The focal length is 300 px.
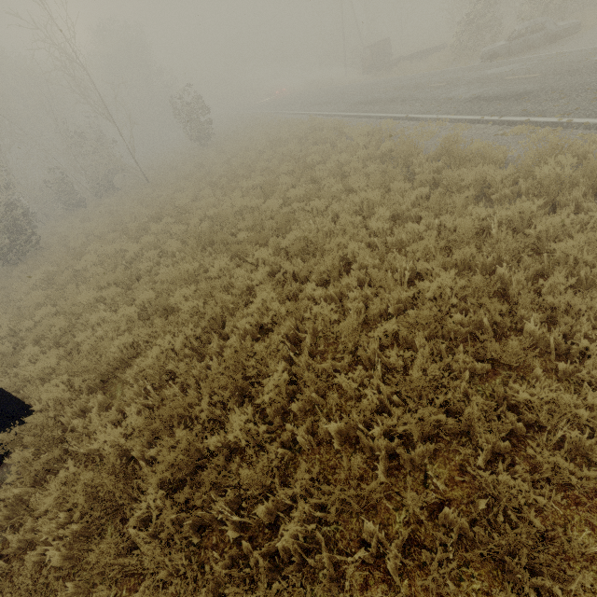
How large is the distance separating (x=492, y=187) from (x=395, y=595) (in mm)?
7220

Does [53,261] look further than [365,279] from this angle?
Yes

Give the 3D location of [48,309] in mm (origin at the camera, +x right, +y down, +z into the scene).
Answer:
(-7536, 324, 9016)

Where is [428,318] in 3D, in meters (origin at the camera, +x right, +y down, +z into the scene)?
(1.80, 0.28, 4.12)

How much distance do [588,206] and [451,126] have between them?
7451 millimetres

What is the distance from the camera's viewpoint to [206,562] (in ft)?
10.5

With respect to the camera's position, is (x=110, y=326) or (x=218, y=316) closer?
(x=218, y=316)

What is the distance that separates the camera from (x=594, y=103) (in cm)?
789

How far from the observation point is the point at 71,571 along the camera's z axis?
3.55 meters

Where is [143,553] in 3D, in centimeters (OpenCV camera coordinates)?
(-171, 281, 329)

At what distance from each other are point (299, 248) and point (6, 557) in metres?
6.68

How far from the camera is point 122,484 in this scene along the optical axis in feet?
12.5

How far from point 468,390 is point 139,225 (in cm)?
1347

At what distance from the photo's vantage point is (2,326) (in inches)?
340

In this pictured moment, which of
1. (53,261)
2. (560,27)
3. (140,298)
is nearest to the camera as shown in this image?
(140,298)

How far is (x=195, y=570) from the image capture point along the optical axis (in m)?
3.18

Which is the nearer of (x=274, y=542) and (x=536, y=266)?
(x=274, y=542)

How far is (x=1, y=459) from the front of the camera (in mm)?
5297

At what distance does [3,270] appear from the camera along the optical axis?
47.5 feet

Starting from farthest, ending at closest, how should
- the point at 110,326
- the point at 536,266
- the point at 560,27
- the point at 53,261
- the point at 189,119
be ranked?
the point at 189,119 → the point at 560,27 → the point at 53,261 → the point at 110,326 → the point at 536,266

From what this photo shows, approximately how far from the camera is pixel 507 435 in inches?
126

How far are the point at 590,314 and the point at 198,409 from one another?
5185 millimetres
